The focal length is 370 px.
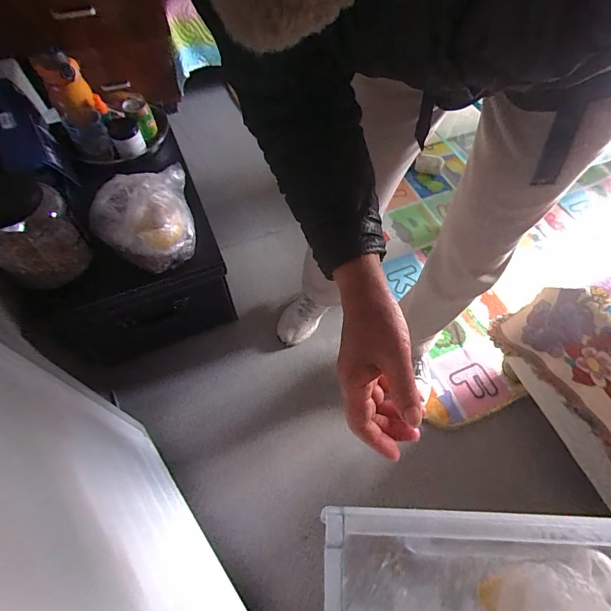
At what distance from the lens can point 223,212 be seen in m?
1.28

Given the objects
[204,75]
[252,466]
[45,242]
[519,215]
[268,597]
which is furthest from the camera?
[204,75]

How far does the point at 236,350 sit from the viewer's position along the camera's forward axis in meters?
1.01

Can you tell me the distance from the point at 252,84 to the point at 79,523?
44.2cm

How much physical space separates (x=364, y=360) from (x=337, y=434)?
663mm

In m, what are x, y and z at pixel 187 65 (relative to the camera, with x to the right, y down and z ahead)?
(-0.425, -0.866, 1.294)

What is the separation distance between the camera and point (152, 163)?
3.116 ft

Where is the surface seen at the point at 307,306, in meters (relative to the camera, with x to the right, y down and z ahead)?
(0.006, 0.001, 1.012)

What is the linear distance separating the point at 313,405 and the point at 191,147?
975 mm

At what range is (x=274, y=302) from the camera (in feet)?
3.59

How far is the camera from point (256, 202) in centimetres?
139.7

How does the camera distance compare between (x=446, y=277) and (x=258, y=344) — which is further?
(x=258, y=344)

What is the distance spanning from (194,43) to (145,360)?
44.48 inches

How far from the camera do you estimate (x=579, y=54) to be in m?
0.19

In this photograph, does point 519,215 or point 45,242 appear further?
point 45,242

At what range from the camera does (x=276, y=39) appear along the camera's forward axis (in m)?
0.17

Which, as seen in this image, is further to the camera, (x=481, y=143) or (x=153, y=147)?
(x=153, y=147)

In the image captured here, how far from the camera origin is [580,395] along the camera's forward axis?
2.374 feet

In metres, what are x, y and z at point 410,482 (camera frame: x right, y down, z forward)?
(0.243, 0.403, 0.868)

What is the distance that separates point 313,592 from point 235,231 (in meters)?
1.01

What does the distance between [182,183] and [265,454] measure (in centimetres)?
64.5

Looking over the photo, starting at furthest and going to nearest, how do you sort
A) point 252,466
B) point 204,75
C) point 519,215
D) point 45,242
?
point 204,75, point 252,466, point 45,242, point 519,215

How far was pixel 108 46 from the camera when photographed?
3.826 feet
